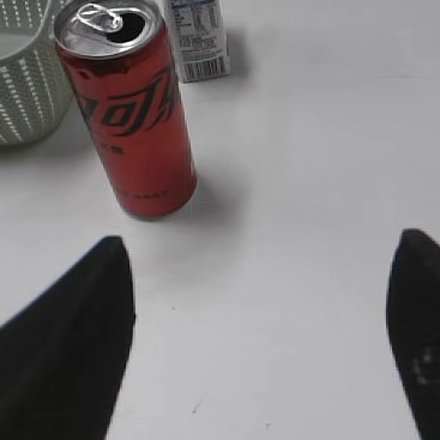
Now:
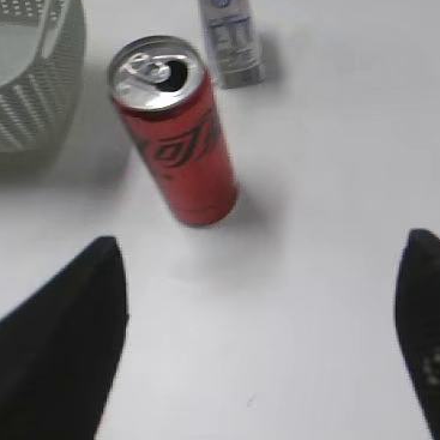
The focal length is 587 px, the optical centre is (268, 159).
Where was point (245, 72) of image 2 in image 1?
[208, 63]
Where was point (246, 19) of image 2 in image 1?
[212, 0]
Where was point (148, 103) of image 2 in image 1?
[97, 52]
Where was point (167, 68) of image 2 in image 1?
[120, 19]
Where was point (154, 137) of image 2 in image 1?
[102, 94]
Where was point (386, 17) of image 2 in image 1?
[356, 19]
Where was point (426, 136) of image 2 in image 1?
[397, 131]
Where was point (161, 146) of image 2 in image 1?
[110, 107]
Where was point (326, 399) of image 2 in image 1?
[287, 403]
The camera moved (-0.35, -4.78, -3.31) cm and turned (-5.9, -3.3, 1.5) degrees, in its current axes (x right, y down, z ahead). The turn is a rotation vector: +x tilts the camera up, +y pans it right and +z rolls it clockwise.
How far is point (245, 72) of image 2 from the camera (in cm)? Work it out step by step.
Match in image 1: (208, 63)
Lens distortion: small
Without the rotation = (208, 63) rotated by (5.9, 3.3, -1.5) degrees = (238, 1)
Parallax in y = 1 - 72 = -71 px
Pixels from centre = 1 - 159 = -158 px
Depth = (focal length × move down - pixels from centre × move ahead) / parallax = (587 × (-4.78) - (-158) × (-3.31)) / (-71) = (-2805.86 - 522.98) / (-71) = -3328.84 / (-71) = 46.9 cm
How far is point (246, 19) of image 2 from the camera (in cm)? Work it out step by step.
Match in image 1: (212, 0)
Lens distortion: small
Without the rotation = (212, 0) rotated by (5.9, 3.3, -1.5) degrees = (240, -65)
Parallax in y = -65 - 19 = -84 px
Pixels from centre = -65 - 159 = -224 px
Depth = (focal length × move down - pixels from centre × move ahead) / parallax = (587 × (-4.78) - (-224) × (-3.31)) / (-84) = (-2805.86 - 741.44) / (-84) = -3547.3 / (-84) = 42.2 cm
